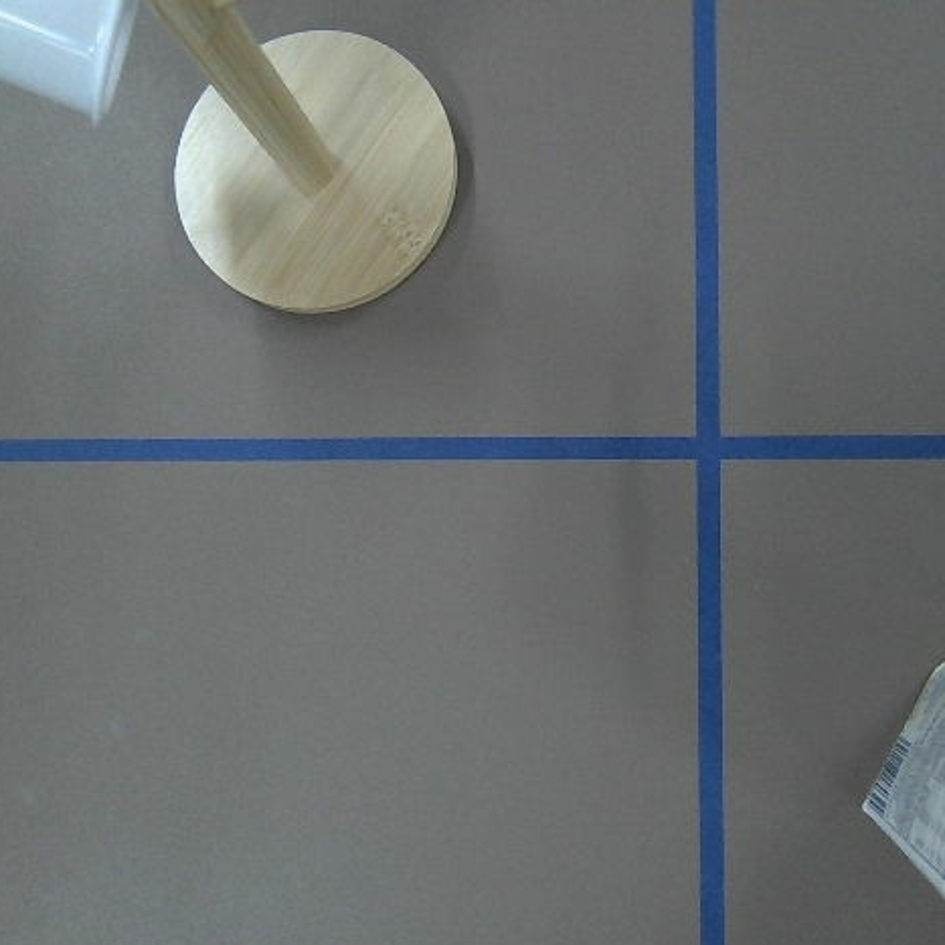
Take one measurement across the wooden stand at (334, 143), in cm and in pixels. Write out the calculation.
Real size: about 12.3 cm
Endpoints: (176, 164), (449, 128)
Apparent size = sqrt((449 - 176)^2 + (164 - 128)^2) = 275 px
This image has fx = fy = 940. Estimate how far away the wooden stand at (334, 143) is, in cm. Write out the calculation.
Distance = focal length * real size / apparent size = 940 * 12.3 / 275 = 42.0 cm
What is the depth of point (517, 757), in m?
0.40
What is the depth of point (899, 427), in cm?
39.6
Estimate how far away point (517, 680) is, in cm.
40.2
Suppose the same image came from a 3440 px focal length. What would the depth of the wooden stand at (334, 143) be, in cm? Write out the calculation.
Distance = focal length * real size / apparent size = 3440 * 12.3 / 275 = 153.9 cm
